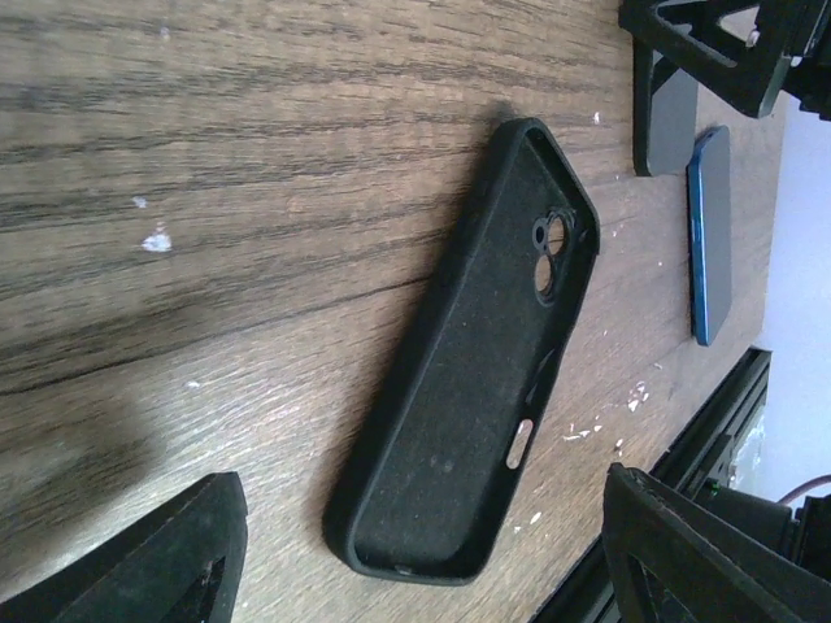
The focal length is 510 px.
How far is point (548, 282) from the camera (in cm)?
20.7
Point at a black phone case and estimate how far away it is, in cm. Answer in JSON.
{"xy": [422, 493], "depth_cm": 16.2}
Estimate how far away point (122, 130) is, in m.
0.091
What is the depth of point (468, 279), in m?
0.163
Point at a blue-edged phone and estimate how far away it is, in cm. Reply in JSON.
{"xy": [708, 171], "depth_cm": 32.6}
